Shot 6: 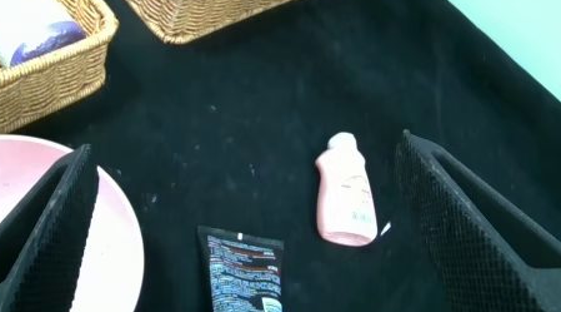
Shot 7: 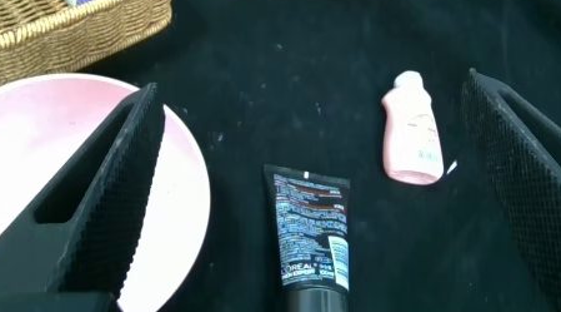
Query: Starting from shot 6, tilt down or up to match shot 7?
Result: down
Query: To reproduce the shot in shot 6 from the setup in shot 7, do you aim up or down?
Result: up
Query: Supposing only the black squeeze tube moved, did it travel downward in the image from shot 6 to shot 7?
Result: no
